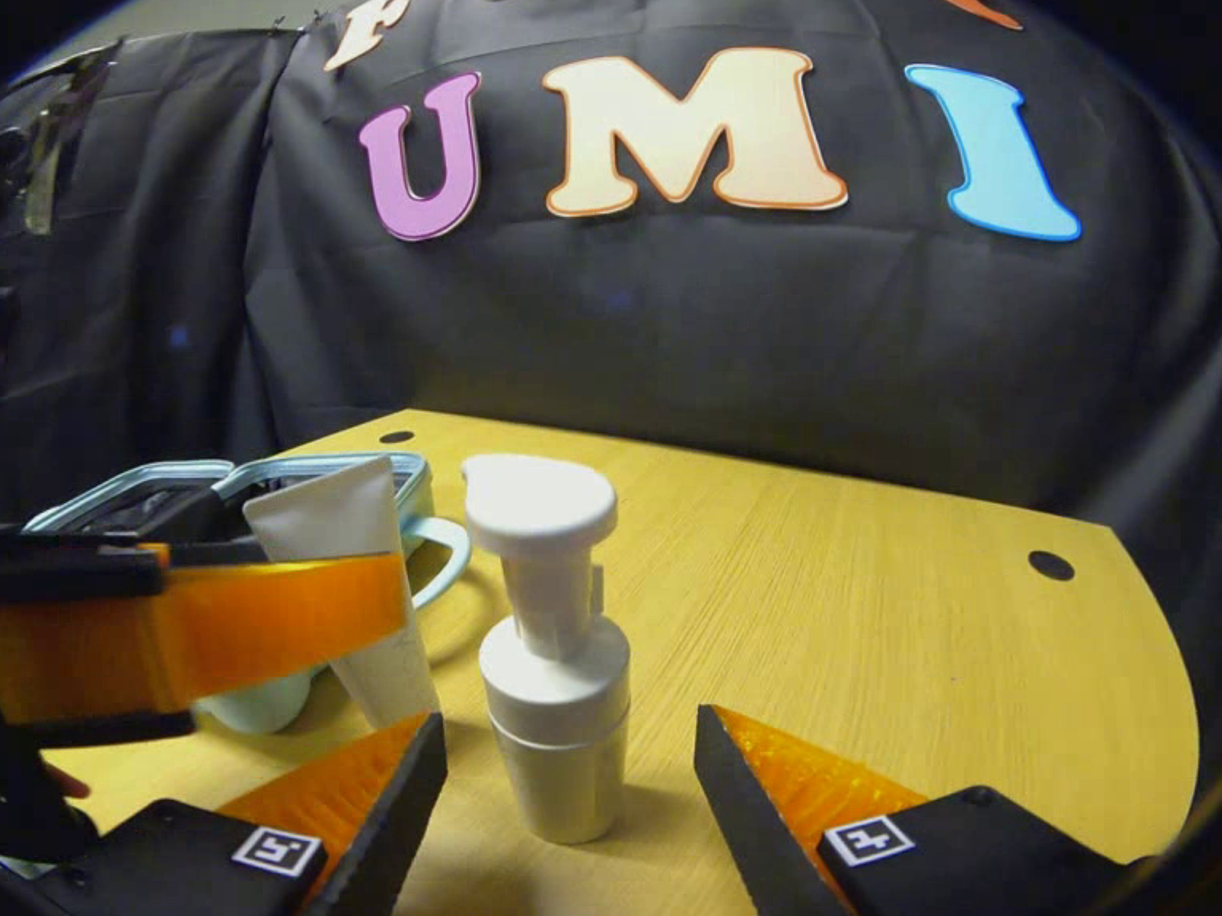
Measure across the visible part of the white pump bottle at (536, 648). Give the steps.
True span ≈ 4.3 cm
Edge pixels: (479, 653), (627, 642)
Span in pixels = √((627 - 479)² + (653 - 642)²) = 148 px
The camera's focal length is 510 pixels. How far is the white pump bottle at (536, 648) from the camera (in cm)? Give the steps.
Depth = focal length · true span / span in pixels = 510 · 4.3 / 148 = 14.8 cm
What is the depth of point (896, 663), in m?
0.272
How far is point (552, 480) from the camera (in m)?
0.125
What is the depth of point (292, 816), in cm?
8.0
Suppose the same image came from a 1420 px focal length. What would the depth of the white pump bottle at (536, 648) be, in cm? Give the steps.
Depth = focal length · true span / span in pixels = 1420 · 4.3 / 148 = 41.3 cm
